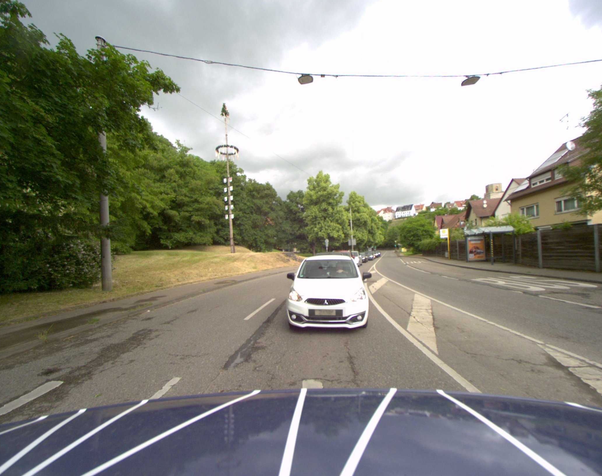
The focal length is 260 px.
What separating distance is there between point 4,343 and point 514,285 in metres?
15.8

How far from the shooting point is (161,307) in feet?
26.7

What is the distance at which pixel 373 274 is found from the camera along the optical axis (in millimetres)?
17496

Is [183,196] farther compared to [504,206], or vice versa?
[504,206]

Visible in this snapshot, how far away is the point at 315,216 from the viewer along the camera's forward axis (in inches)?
1784

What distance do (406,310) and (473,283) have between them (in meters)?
6.95

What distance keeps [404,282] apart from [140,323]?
11347mm

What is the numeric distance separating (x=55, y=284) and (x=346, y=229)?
39.0 meters

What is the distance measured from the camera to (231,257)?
1073 inches

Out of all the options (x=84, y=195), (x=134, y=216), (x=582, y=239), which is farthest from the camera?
(x=134, y=216)

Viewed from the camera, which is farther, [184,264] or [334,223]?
[334,223]

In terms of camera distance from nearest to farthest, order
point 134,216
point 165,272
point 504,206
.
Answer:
point 165,272, point 134,216, point 504,206

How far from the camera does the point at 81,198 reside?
22.2ft

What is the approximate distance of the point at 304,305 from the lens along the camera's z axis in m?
4.82

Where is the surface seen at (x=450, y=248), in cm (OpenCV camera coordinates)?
(1702, 116, 2981)

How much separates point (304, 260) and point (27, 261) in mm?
25446

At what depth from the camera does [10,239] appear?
22.5 ft

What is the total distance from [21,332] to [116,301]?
3265 millimetres

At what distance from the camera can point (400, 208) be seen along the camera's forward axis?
122 feet

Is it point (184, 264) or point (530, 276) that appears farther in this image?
point (184, 264)

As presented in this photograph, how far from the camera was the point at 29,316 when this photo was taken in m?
7.14

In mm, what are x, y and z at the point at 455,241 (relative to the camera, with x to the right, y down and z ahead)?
(16254, 362, 27585)

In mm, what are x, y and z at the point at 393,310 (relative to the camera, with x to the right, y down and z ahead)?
(2601, 2021, 7257)
